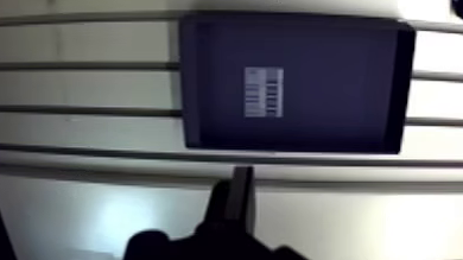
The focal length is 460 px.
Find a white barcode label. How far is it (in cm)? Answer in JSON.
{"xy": [262, 77], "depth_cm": 42.9}
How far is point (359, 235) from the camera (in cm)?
51.0
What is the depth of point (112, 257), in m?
0.52
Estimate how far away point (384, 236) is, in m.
0.51
